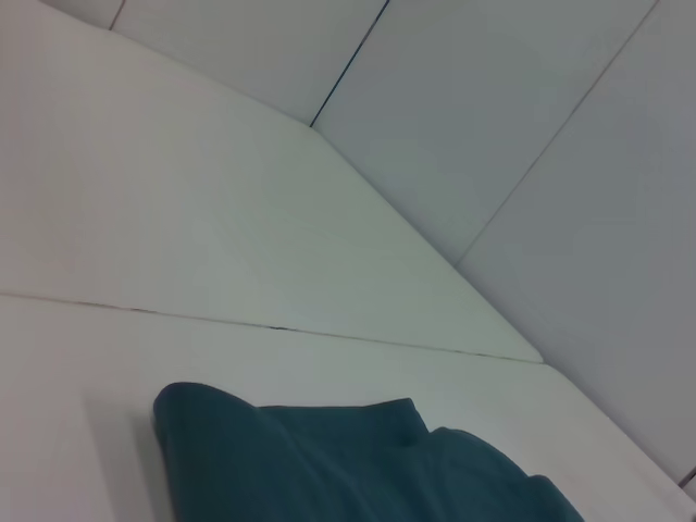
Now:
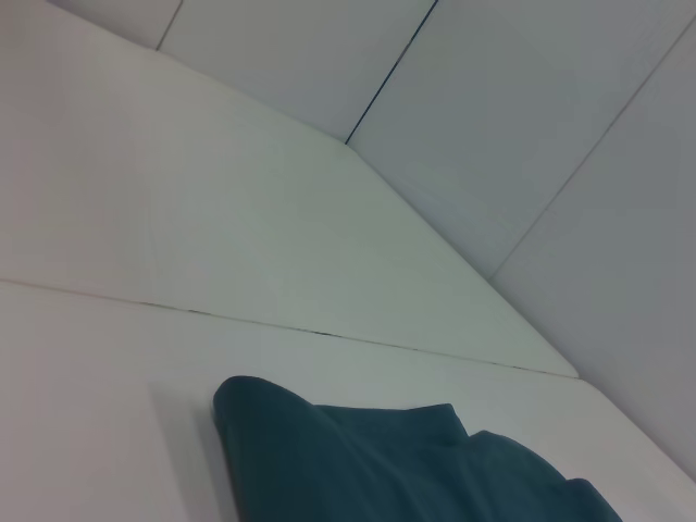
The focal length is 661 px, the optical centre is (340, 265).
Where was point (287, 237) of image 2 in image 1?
[244, 227]
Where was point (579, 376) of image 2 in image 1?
[543, 361]
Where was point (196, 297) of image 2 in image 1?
[141, 294]
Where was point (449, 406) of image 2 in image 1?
[409, 400]
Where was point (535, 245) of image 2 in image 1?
[501, 230]
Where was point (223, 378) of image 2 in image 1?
[163, 384]
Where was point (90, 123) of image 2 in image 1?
[32, 108]
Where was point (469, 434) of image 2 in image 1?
[429, 430]
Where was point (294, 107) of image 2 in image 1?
[256, 88]
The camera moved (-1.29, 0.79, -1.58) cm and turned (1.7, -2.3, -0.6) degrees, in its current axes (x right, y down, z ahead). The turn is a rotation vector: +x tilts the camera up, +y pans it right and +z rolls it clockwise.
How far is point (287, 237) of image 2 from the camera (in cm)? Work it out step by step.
Match in image 1: (244, 227)
Lens distortion: small
Without the rotation = (244, 227) rotated by (-1.7, 2.3, 0.6) degrees = (271, 246)
Parallax in x = 271 - 287 = -16 px
Pixels from centre = 271 - 340 = -69 px
Depth = (focal length * move right - pixels from centre * move ahead) / parallax = (661 * (-1.29) - (-69) * (-1.58)) / (-16) = (-852.69 - 109.02) / (-16) = -961.71 / (-16) = 60.1 cm
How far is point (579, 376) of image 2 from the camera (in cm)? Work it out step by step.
Match in image 1: (543, 361)
Lens distortion: small
Without the rotation = (543, 361) rotated by (-1.7, 2.3, 0.6) degrees = (572, 385)
Parallax in y = 385 - 376 = 9 px, too small to triangulate
Estimated depth ≈ 83.6 cm
